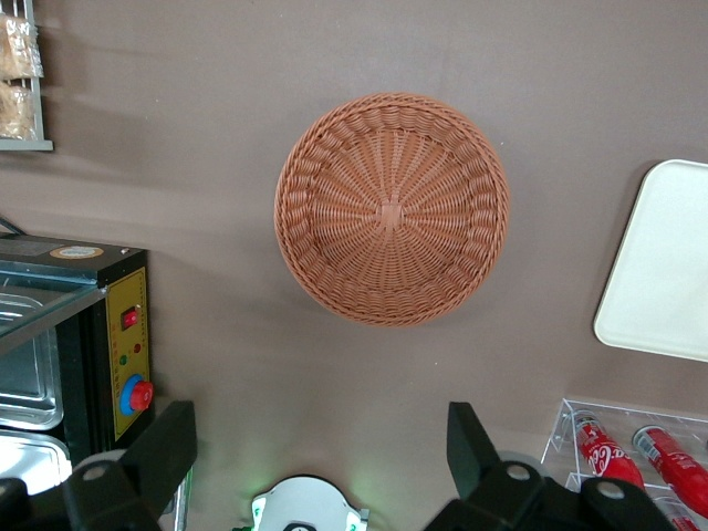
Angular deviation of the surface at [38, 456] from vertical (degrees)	86 degrees
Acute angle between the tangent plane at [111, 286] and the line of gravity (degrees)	1 degree
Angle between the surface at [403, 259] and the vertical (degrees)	86 degrees
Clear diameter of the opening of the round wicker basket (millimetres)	273 millimeters
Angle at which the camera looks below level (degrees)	74 degrees
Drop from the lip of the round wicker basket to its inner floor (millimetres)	48 millimeters
